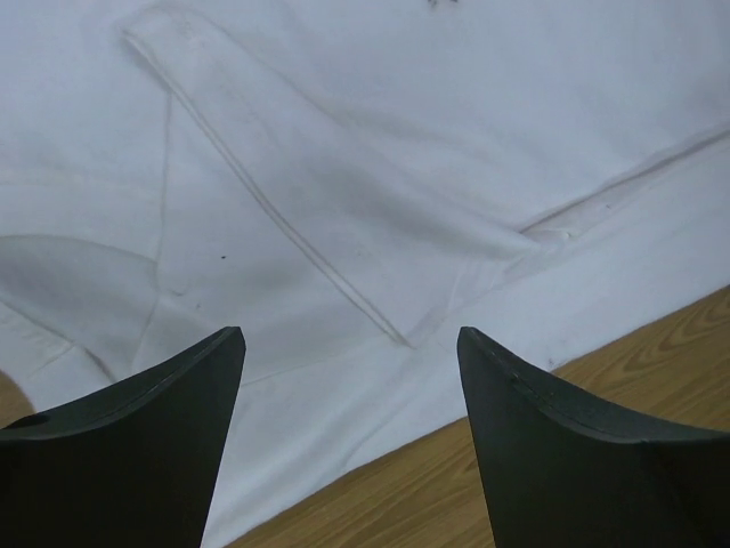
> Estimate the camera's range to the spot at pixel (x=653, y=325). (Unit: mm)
296 mm.
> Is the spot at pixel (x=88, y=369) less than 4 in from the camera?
No.
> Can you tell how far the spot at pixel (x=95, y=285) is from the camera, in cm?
19.1 cm.
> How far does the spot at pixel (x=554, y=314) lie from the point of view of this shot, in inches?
10.3 in.
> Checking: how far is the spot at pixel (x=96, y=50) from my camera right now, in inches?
6.7 in.
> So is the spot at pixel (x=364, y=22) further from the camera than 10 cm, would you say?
Yes.
